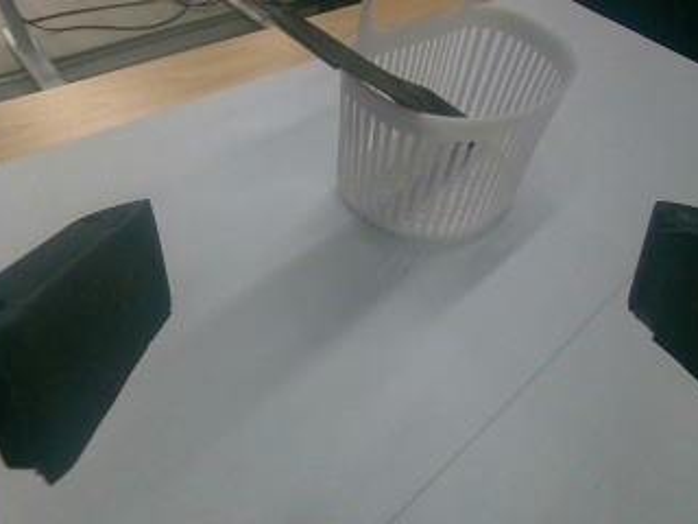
(1) Farther one, the spot at pixel (502, 140) or the spot at pixel (542, 269)?
Solution: The spot at pixel (542, 269) is farther.
(2) Judging from the image, how far is the spot at pixel (145, 40) from the spot at pixel (653, 431) in cm?
Solution: I get 178.3 cm.
(3) In the actual world, the spot at pixel (465, 383) is how far from the spot at pixel (502, 140) in cm?
Solution: About 12.0 cm apart.
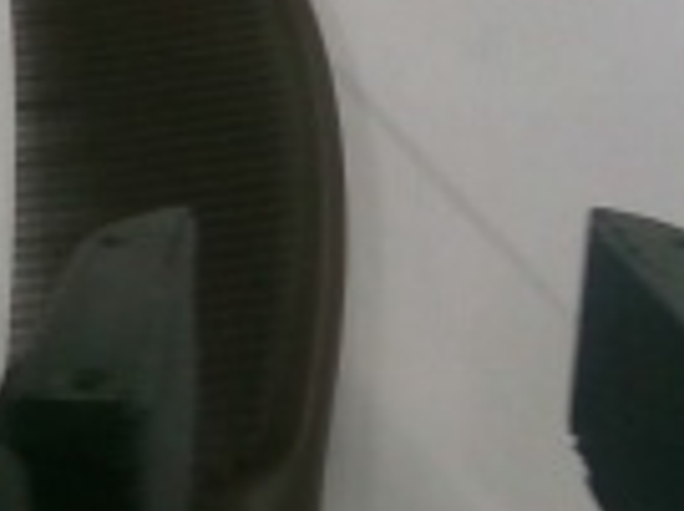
(4) Farther one, the spot at pixel (640, 270) or the spot at pixel (357, 311)?
Solution: The spot at pixel (357, 311) is farther.
(5) Judging from the image, how far is the spot at pixel (357, 311) from the spot at pixel (640, 270) in cm?
Solution: I get 8.1 cm.
(6) In the actual world, the spot at pixel (630, 402) is how far from the spot at pixel (276, 255) in cm?
Solution: About 8.3 cm apart.
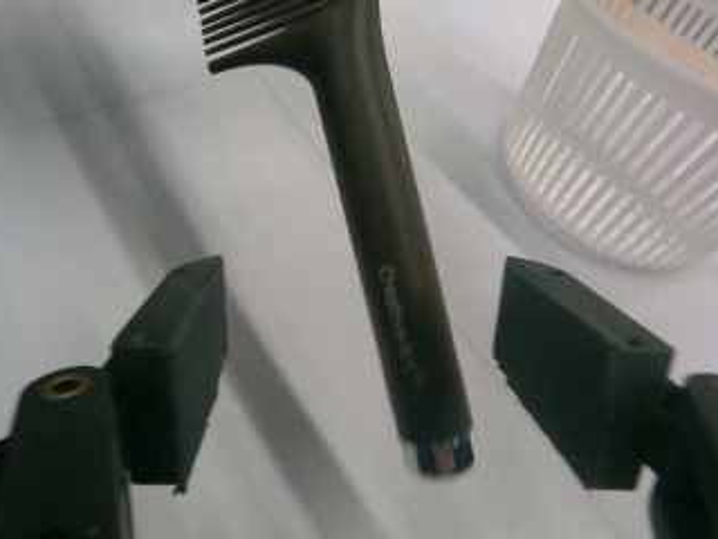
(7) Farther one, the spot at pixel (416, 436) or the spot at pixel (620, 124)?
Solution: The spot at pixel (620, 124) is farther.
(8) Judging from the image, how far is the spot at pixel (72, 398) from the spot at pixel (416, 436) in cm?
Solution: I get 7.7 cm.
(9) In the actual world, the spot at pixel (546, 180) is how far from the spot at pixel (620, 124) in cm?
Solution: About 4.8 cm apart.
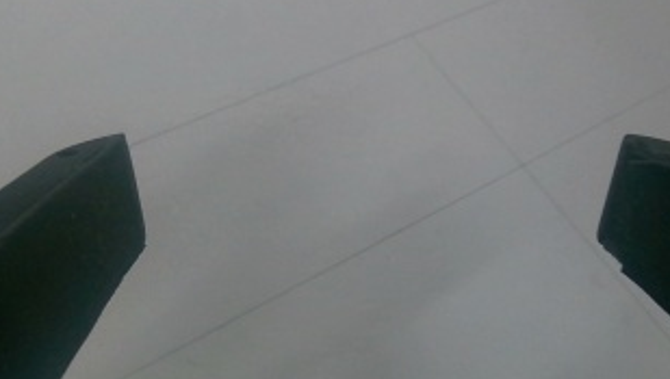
(10) Farther one, the spot at pixel (619, 105) or the spot at pixel (382, 265)?
Solution: The spot at pixel (619, 105) is farther.
(11) Judging from the image, how far is the spot at pixel (619, 105) from the spot at pixel (382, 265) in cm?
Solution: I get 15.0 cm.
(12) In the actual world, the spot at pixel (575, 72) is how far from the spot at pixel (354, 113) in cm?
Solution: About 11.9 cm apart.
